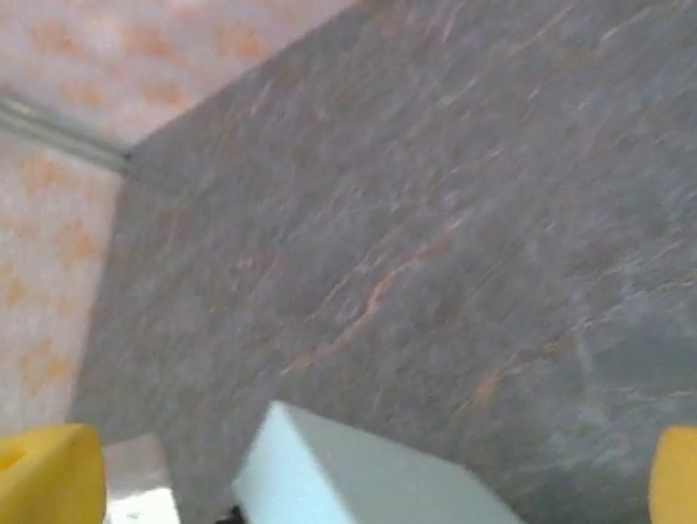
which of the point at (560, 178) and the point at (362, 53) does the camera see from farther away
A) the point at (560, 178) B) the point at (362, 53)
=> B)
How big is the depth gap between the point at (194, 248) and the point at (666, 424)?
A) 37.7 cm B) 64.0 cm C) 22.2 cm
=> A)
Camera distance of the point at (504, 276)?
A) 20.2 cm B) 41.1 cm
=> B)
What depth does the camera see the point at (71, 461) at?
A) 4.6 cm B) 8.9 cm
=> B)
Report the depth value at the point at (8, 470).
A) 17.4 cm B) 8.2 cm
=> B)
